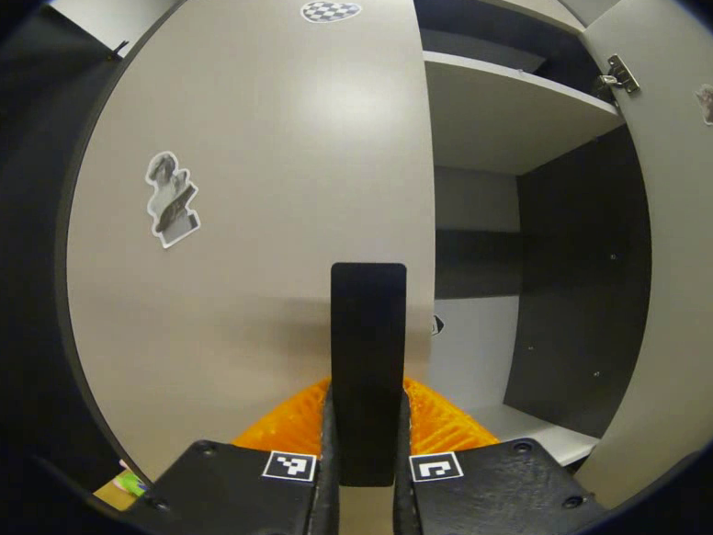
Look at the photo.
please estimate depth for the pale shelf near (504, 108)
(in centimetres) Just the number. 20.5
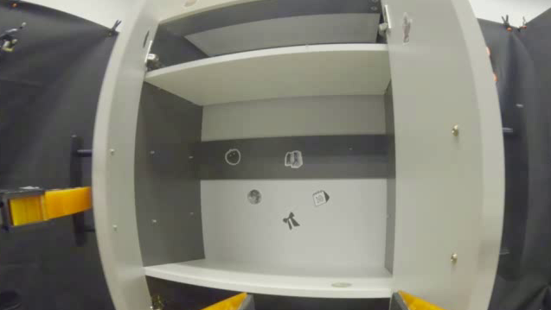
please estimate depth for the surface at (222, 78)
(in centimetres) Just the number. 55.9
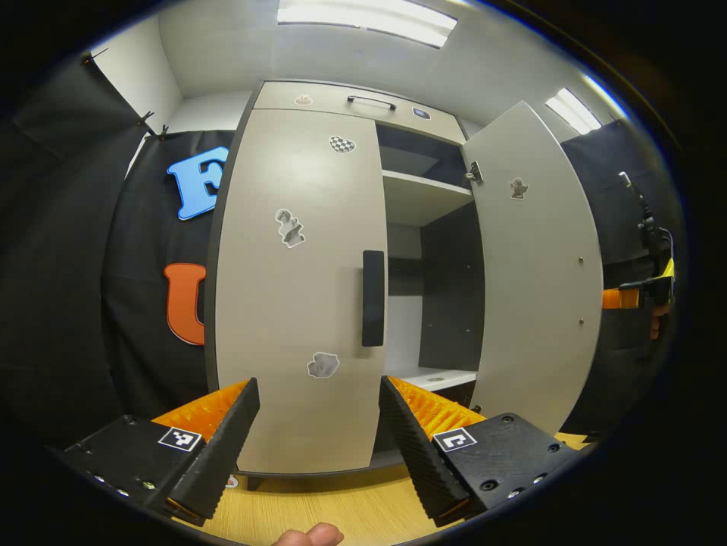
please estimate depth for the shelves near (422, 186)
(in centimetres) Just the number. 41.7
